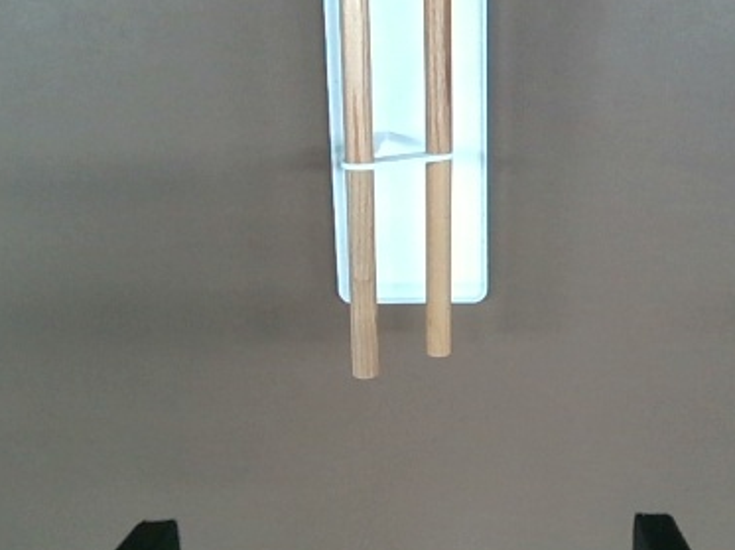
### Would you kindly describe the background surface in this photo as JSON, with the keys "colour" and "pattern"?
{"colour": "greyish brown", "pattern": "plain"}

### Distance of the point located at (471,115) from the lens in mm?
499

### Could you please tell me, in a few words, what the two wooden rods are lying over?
A white, tray-like object

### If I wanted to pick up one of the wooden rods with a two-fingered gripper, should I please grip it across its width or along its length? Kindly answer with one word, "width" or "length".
Width

